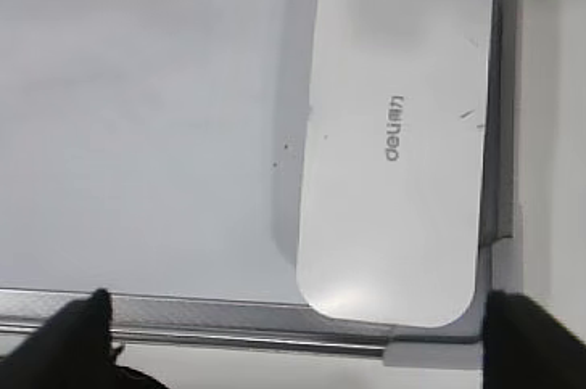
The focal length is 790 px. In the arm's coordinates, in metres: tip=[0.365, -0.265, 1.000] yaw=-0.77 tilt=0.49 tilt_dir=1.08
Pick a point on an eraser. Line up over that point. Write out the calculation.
Eraser: pixel (396, 137)
Going straight down, the gripper lands at: (346, 274)
Error right in the picture: about 0.018 m
Error up in the picture: about 0.046 m
Picture right, in the arm's axes = (cos(yaw), sin(yaw)) = (cos(-0.77), sin(-0.77)) = (0.718, -0.696)
Picture up, in the arm's axes = (-sin(yaw), cos(yaw)) = (0.696, 0.718)
Move = error right * picture right + error up * picture up = 0.018 * (0.718, -0.696) + 0.046 * (0.696, 0.718) = (0.045, 0.020) m
Target = tip + move = (0.365, -0.265) + (0.045, 0.020) = (0.410, -0.245) m
Length of the move = sqrt(0.045^2 + 0.020^2) = 0.049 m
Already lined up (within 0.02 m)? 0.049 >= 0.02, so no
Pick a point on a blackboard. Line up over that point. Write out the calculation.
Blackboard: pixel (105, 37)
Going straight down, the gripper lands at: (346, 274)
Error right in the picture: about -0.098 m
Error up in the picture: about 0.092 m
Picture right, in the arm's axes = (cos(yaw), sin(yaw)) = (cos(-0.77), sin(-0.77)) = (0.718, -0.696)
Picture up, in the arm's axes = (-sin(yaw), cos(yaw)) = (0.696, 0.718)
Move = error right * picture right + error up * picture up = -0.098 * (0.718, -0.696) + 0.092 * (0.696, 0.718) = (-0.006, 0.134) m
Target = tip + move = (0.365, -0.265) + (-0.006, 0.134) = (0.359, -0.131) m
Length of the move = sqrt((-0.006)^2 + 0.134^2) = 0.134 m
Already lined up (within 0.02 m)? 0.134 >= 0.02, so no
